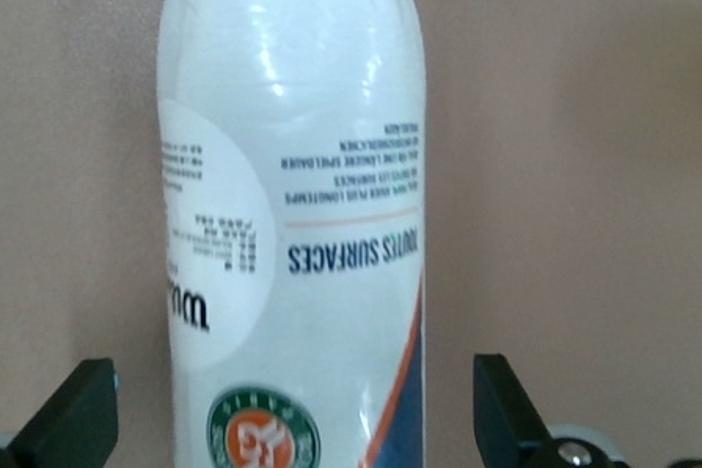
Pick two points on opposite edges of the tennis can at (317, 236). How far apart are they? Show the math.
Actual size ≈ 6.6 cm
Edge pixels: (167, 236), (423, 236)
Size in the image = 423 - 167 = 256 px
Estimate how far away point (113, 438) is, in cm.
14.7
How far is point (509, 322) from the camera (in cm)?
22.9
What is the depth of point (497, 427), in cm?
12.7
